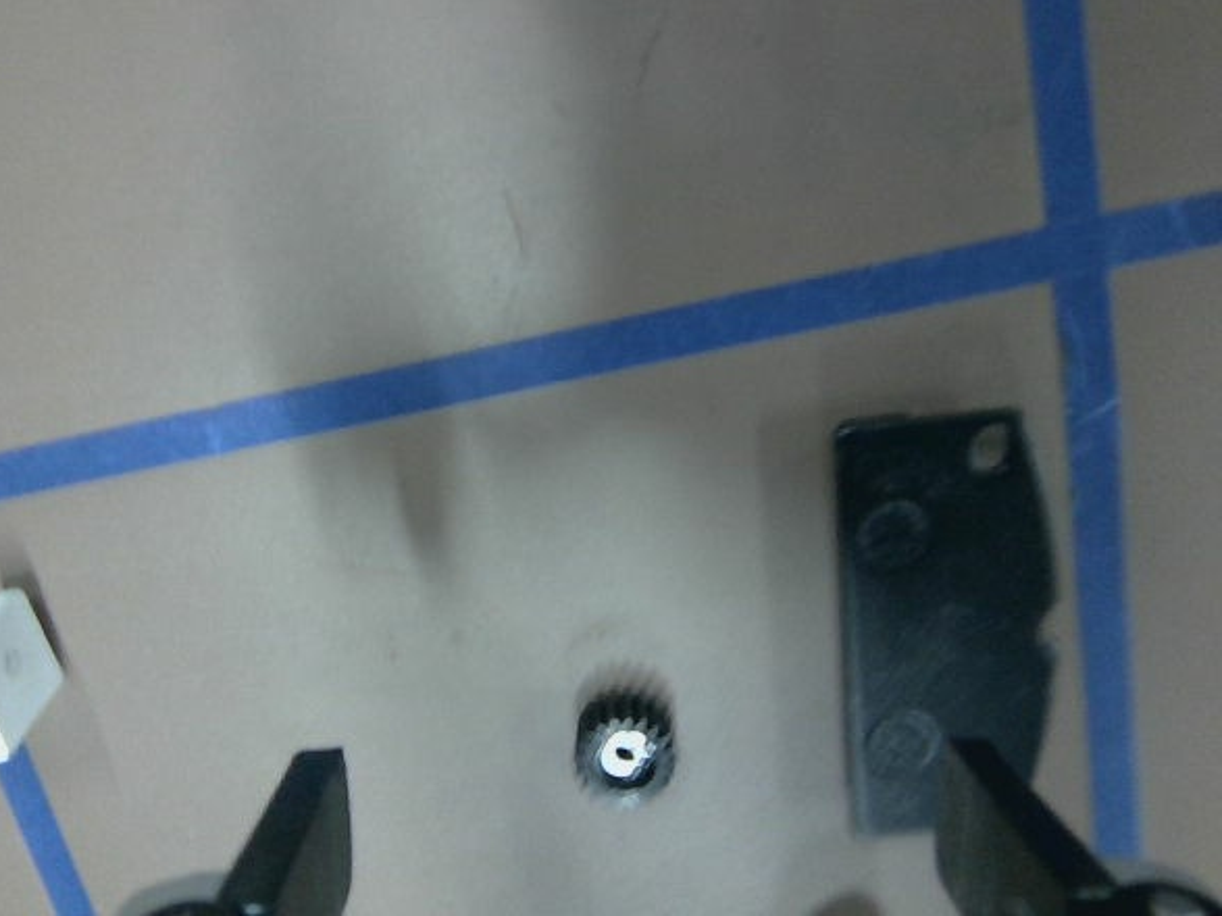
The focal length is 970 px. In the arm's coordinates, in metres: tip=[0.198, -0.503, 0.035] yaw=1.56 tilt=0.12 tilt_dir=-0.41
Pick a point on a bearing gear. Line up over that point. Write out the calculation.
Bearing gear: pixel (625, 752)
Going straight down, the gripper lands at: (631, 641)
Error right in the image ≈ -0.001 m
Error up in the image ≈ -0.023 m
Image right, in the arm's axes = (cos(yaw), sin(yaw)) = (cos(1.56), sin(1.56)) = (0.011, 1.000)
Image up, in the arm's axes = (-sin(yaw), cos(yaw)) = (-1.000, 0.011)
Move = error right × image right + error up × image up = -0.001 × (0.011, 1.000) + (-0.023) × (-1.000, 0.011) = (0.023, -0.001) m
Target = tip + move = (0.198, -0.503) + (0.023, -0.001) = (0.221, -0.504) m
Length of the move = √(0.023² + (-0.001)²) = 0.023 m
Lined up before moving (within 0.02 m)? 0.023 ≥ 0.02, so no
